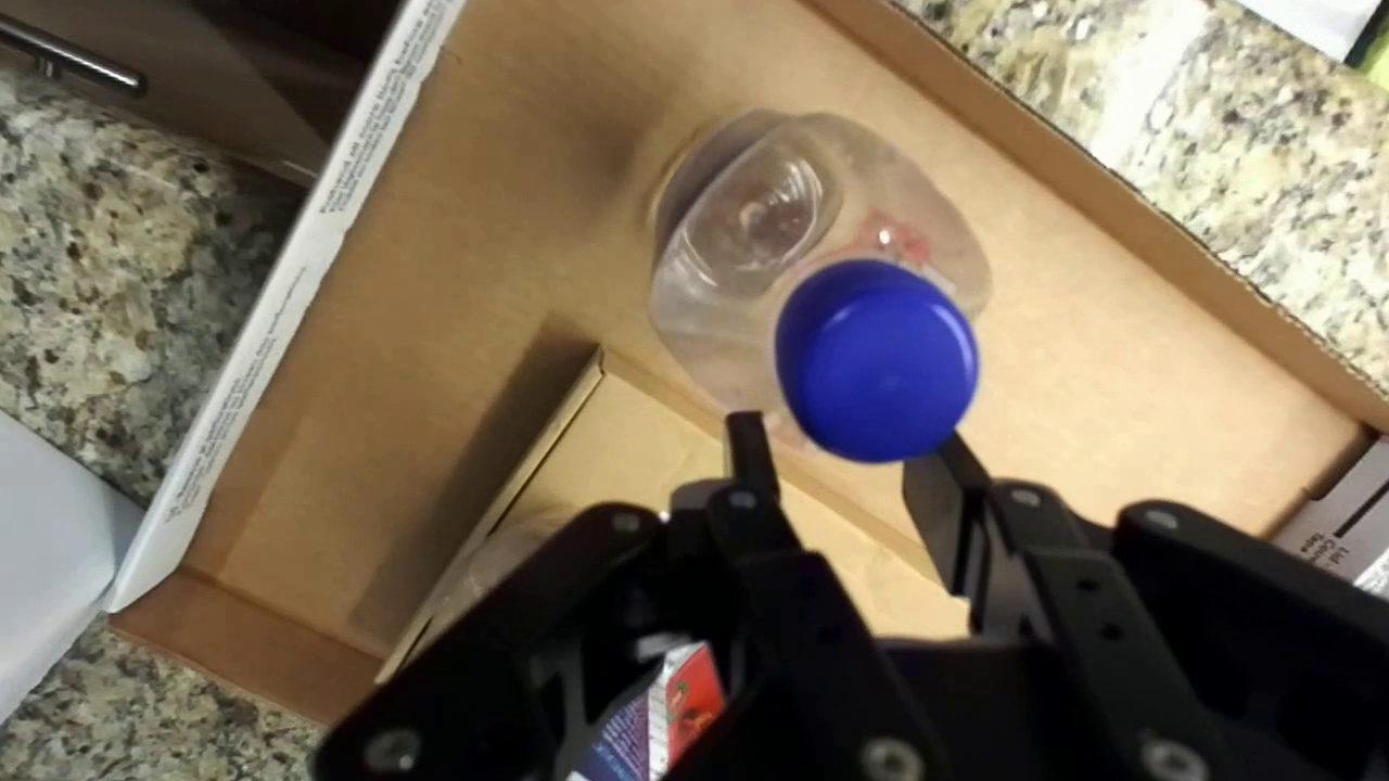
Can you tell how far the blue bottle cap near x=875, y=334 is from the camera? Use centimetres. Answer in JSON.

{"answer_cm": 11.8}

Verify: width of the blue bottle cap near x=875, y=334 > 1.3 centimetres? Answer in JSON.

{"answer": true}

